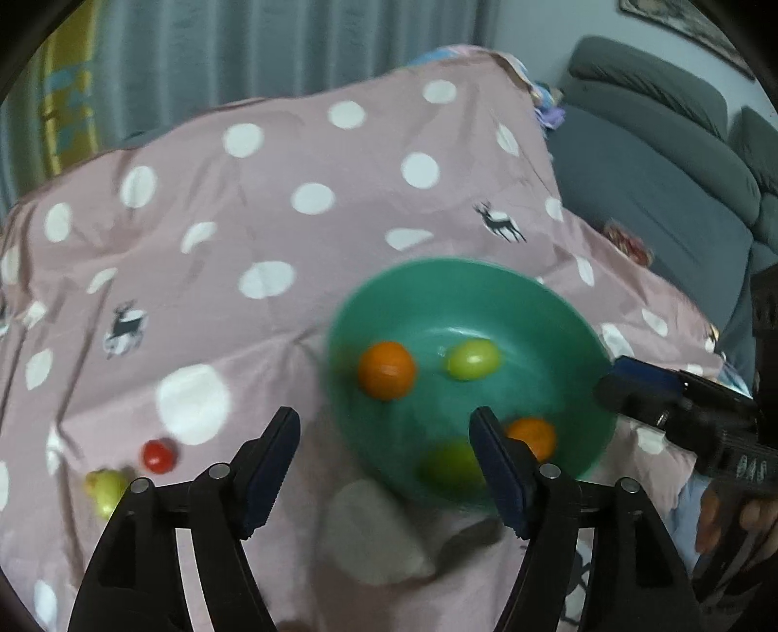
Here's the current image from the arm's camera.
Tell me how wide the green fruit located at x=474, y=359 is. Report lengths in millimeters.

45mm

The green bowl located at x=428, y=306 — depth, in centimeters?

26.8cm

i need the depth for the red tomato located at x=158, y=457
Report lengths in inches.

6.5in

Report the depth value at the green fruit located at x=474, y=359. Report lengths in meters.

0.231m

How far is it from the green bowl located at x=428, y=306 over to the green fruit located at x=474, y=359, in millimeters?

67mm

